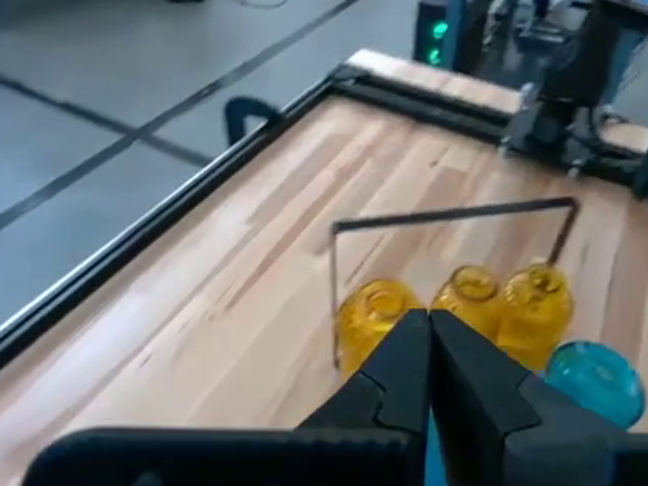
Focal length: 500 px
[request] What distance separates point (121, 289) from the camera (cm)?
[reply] 56.5 centimetres.
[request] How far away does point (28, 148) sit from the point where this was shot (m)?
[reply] 2.297 metres.
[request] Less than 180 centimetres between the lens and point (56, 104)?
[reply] No.
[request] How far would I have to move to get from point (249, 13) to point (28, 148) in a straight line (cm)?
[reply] 175.2 centimetres.
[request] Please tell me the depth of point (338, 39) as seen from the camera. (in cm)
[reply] 313.3 centimetres.
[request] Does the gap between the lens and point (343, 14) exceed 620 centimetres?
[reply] No.
